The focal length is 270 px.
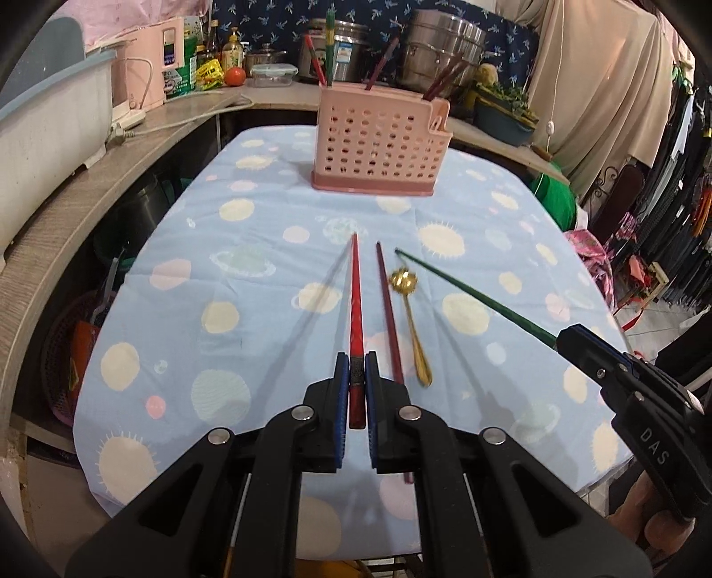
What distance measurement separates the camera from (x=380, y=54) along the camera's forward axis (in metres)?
0.863

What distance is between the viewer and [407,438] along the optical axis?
2.63 inches

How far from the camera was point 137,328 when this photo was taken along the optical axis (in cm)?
18.9

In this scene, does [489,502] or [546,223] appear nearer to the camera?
[489,502]

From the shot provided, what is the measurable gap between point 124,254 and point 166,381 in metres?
0.403

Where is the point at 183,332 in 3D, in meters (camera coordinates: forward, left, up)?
(0.198, 0.149, -0.037)

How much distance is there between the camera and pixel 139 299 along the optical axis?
207 mm

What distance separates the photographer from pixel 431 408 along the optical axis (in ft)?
0.638

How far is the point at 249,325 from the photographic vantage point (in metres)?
0.216

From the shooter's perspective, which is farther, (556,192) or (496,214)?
(556,192)

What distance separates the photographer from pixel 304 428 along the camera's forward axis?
2.68 inches

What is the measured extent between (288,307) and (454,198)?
317 mm

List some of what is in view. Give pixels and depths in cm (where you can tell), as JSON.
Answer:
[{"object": "pink perforated holder", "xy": [378, 142], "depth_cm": 31.4}, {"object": "blue planet-print tablecloth", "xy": [249, 284], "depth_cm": 24.2}, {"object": "red chopstick", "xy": [356, 306]}, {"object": "gold spoon", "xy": [411, 324], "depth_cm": 24.3}, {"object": "dark maroon chopstick", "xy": [386, 306], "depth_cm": 25.0}]

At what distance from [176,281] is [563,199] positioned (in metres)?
1.229

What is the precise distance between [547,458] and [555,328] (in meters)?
0.160

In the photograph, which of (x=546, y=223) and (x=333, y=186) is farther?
(x=546, y=223)

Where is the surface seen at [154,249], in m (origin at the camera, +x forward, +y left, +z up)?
(0.248, 0.231, 0.045)

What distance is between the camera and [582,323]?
0.921ft
